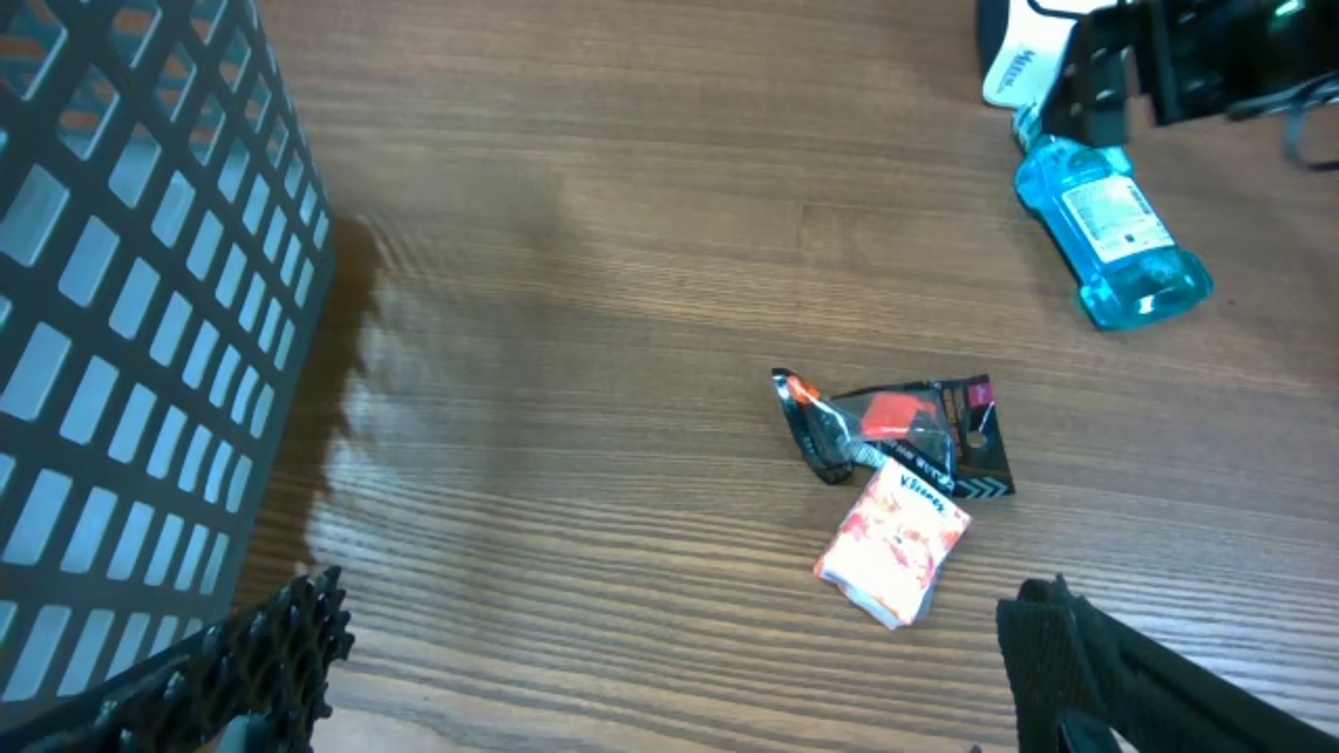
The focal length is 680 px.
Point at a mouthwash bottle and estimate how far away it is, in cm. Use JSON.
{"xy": [1145, 281], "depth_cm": 41.1}
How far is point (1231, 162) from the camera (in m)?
0.515
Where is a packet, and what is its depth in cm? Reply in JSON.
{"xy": [923, 425], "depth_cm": 38.3}
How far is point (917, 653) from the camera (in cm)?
35.8
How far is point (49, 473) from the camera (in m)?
0.197
